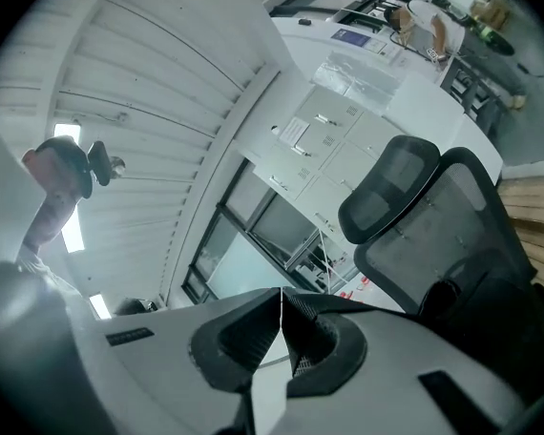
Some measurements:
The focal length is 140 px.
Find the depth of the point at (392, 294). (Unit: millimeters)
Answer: About 376 millimeters.
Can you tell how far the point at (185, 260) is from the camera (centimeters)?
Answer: Roughly 272 centimeters.
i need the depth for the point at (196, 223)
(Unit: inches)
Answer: I'd estimate 90 inches.
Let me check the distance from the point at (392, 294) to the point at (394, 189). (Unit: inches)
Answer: Around 14 inches, point to point.
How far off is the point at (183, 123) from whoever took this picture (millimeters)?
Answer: Looks like 1333 millimeters.
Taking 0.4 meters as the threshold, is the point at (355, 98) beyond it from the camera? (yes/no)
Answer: Yes.
